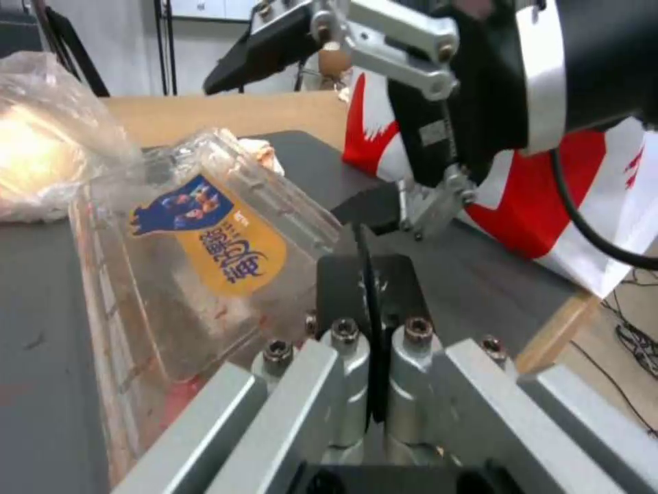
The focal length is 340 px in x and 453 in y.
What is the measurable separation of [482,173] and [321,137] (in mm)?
374

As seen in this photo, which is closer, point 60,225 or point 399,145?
point 60,225

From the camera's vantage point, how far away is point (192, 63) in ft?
9.539

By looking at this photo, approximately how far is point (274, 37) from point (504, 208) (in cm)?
21.6

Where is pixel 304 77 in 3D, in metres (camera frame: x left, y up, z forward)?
(0.166, 0.919, 2.371)

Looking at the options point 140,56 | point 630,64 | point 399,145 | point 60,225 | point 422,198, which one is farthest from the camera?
point 140,56

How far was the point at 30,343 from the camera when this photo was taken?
0.166 metres

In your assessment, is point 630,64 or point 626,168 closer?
point 630,64

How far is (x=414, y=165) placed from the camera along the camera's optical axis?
167 millimetres

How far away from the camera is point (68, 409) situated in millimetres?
144

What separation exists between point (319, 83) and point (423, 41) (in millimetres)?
2226

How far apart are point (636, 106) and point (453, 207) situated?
7.7 cm

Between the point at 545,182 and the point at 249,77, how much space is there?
8.45 inches

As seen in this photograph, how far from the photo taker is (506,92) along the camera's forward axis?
0.127 meters

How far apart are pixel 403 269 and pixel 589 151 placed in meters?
0.185

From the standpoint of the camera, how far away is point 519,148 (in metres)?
0.141

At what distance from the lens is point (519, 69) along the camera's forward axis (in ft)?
0.398

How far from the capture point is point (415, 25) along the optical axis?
0.110 meters

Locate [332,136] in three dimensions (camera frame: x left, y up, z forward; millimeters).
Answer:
(-6, 134, 527)

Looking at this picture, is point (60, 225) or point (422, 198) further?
point (60, 225)

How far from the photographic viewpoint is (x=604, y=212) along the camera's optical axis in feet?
0.750

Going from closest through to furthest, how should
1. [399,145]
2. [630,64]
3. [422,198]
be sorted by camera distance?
[630,64]
[422,198]
[399,145]

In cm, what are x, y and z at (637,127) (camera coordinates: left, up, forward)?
(-19.5, 5.8, 20.9)
